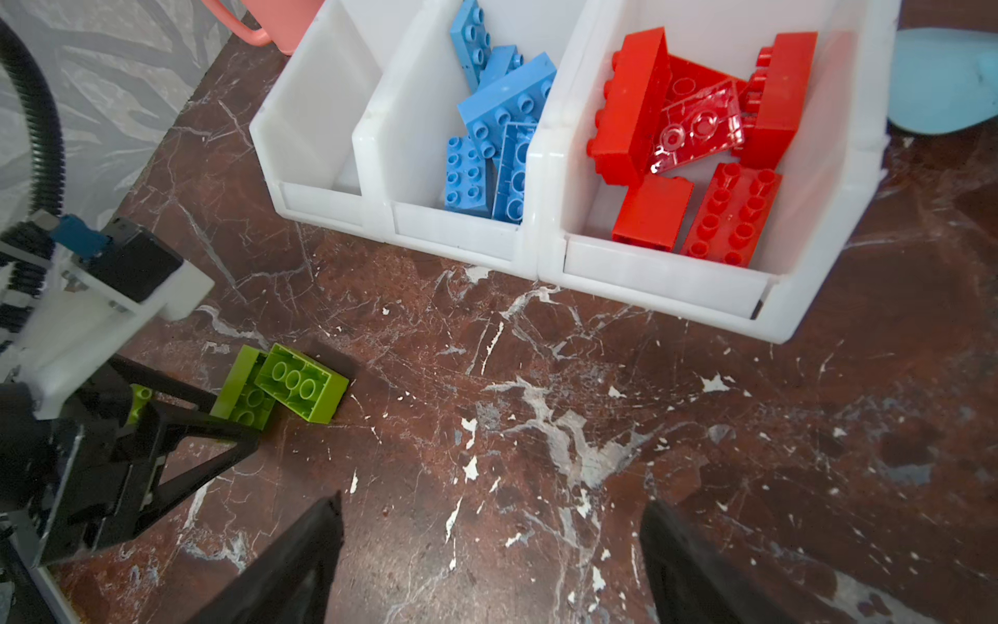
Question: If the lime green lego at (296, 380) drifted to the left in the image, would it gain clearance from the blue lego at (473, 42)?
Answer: yes

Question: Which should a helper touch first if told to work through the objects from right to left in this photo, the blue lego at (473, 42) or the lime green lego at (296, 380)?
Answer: the blue lego

